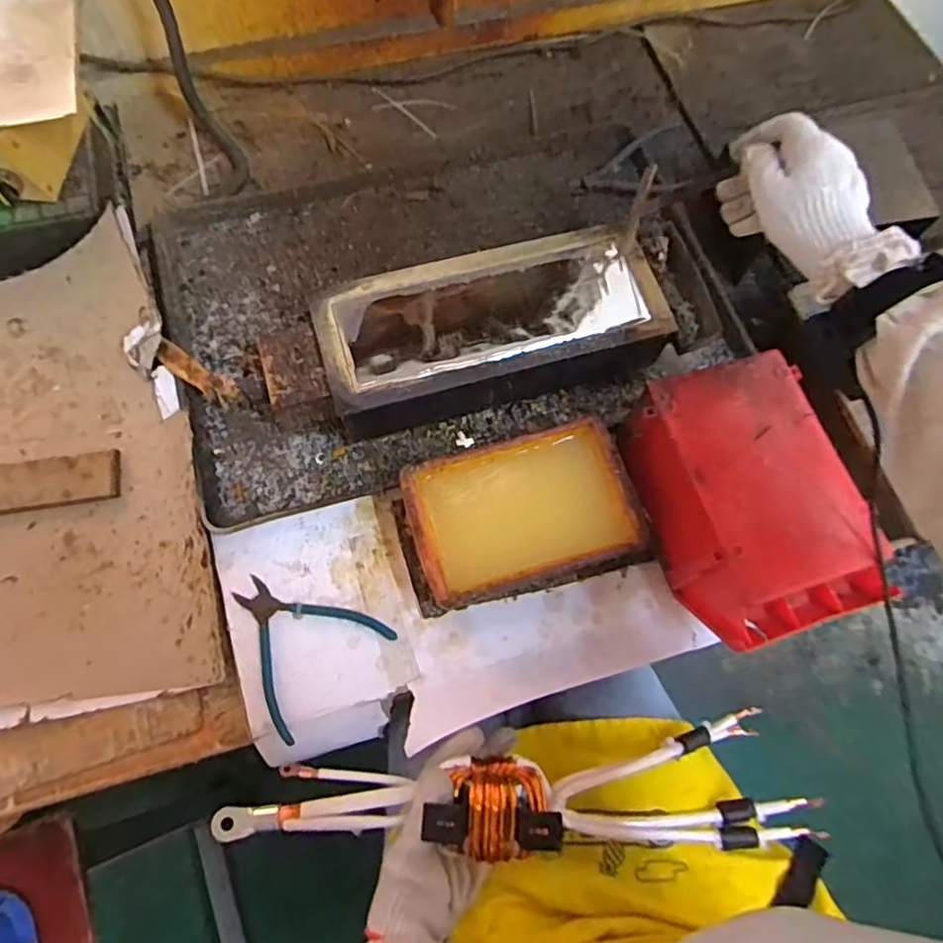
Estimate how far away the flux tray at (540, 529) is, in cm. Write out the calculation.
Edges: (403, 548), (632, 485)
Actual size across the line of sight ~ 22.4 cm
Size in pixels = sqrt((632 - 403)**2 + (548 - 485)**2) = 238 px
Focal length ~ 610 px
Distance from the camera = focal length * actual size / size in pixels = 610 * 22.4 / 238 = 57.4 cm
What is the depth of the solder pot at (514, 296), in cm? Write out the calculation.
Edges: (324, 374), (661, 288)
Actual size across the line of sight ~ 35.6 cm
Size in pixels = sqrt((661 - 324)**2 + (374 - 288)**2) = 348 px
Distance from the camera = focal length * actual size / size in pixels = 610 * 35.6 / 348 = 62.4 cm
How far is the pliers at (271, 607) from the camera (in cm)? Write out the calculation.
Edges: (394, 630), (282, 741)
Actual size across the line of sight ~ 14.4 cm
Size in pixels = sqrt((394 - 282)**2 + (741 - 630)**2) = 158 px
Distance from the camera = focal length * actual size / size in pixels = 610 * 14.4 / 158 = 55.6 cm
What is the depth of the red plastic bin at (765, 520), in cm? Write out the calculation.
Edges: (702, 369), (798, 633)
Actual size across the line of sight ~ 25.8 cm
Size in pixels = sqrt((798 - 702)**2 + (633 - 369)**2) = 281 px
Distance from the camera = focal length * actual size / size in pixels = 610 * 25.8 / 281 = 56.0 cm
